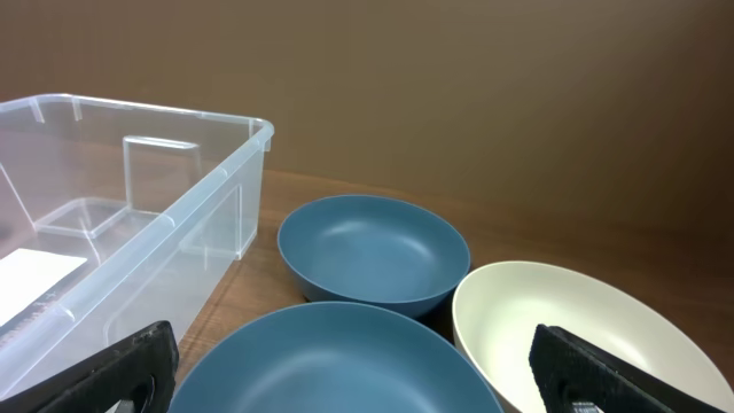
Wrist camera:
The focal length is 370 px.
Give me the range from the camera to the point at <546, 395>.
Close to 8.9 centimetres.
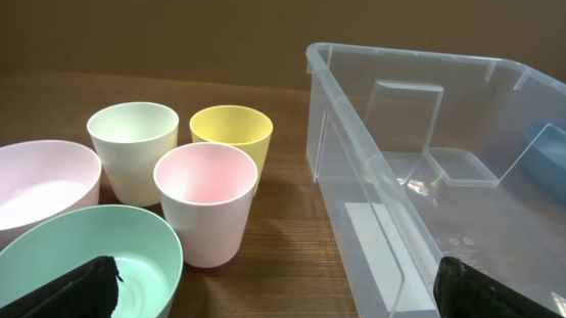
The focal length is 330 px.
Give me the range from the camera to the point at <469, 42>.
Close to 57.5 centimetres.
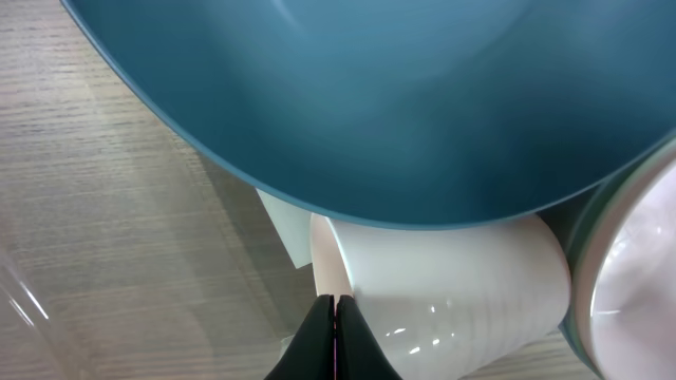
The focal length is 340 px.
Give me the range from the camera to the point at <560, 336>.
Close to 20.7 centimetres.
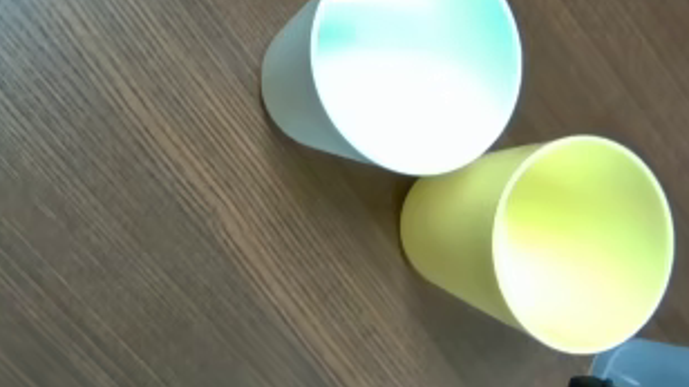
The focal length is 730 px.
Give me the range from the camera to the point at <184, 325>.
Close to 29.8 centimetres.
